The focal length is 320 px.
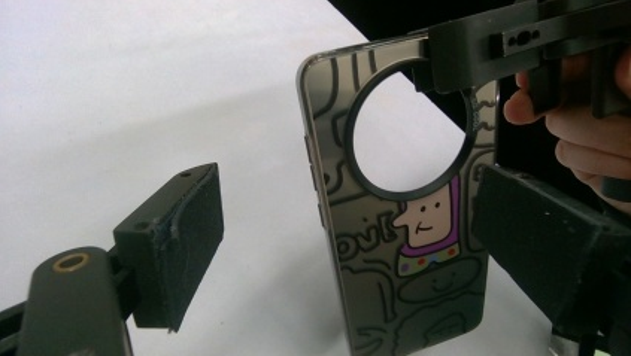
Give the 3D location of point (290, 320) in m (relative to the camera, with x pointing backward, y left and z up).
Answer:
(-0.201, 0.016, -0.089)

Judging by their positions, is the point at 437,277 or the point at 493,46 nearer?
the point at 493,46

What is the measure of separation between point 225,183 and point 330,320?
119mm

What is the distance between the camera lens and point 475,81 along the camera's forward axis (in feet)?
0.368

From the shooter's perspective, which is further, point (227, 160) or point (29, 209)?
point (227, 160)

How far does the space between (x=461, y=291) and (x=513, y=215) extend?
97 millimetres

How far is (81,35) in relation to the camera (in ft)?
0.809

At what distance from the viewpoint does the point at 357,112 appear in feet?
0.387

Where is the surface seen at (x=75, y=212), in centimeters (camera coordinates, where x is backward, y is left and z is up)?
(-17.9, 13.5, -1.9)

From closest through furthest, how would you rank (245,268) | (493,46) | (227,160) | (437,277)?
(493,46) < (437,277) < (245,268) < (227,160)

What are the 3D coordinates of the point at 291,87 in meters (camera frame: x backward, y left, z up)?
(-0.334, 0.025, 0.094)

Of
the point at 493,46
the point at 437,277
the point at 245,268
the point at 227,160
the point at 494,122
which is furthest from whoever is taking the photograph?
the point at 227,160

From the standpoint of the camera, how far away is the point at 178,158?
227 mm

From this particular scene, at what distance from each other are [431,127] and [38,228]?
0.402 m

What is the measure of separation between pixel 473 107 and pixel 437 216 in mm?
48

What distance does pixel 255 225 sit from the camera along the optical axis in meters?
0.226

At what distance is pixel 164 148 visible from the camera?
0.227 meters

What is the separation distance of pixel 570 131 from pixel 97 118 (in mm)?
284

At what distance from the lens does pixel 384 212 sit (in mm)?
136

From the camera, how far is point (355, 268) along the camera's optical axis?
5.62 inches

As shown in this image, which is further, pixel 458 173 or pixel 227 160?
pixel 227 160

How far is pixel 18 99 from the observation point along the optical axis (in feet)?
0.652

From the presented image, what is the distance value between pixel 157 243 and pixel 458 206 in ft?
0.413
